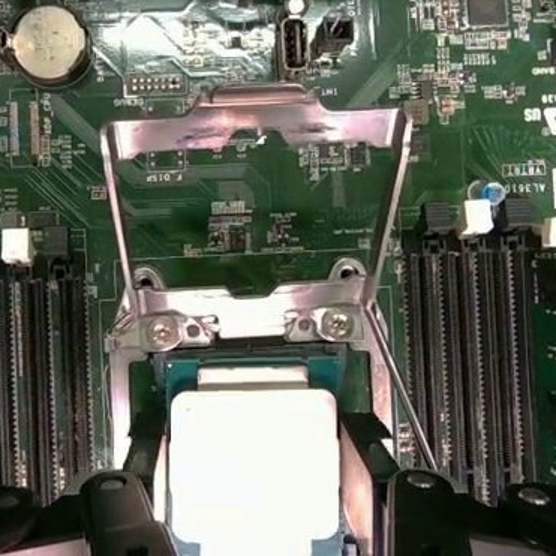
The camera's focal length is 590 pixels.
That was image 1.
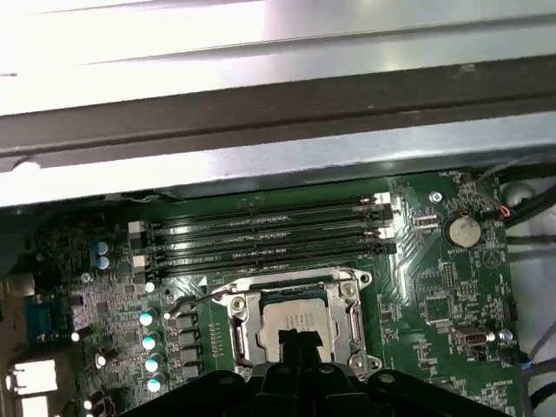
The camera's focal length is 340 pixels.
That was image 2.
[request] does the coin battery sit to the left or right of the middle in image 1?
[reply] left
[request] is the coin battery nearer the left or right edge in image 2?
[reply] right
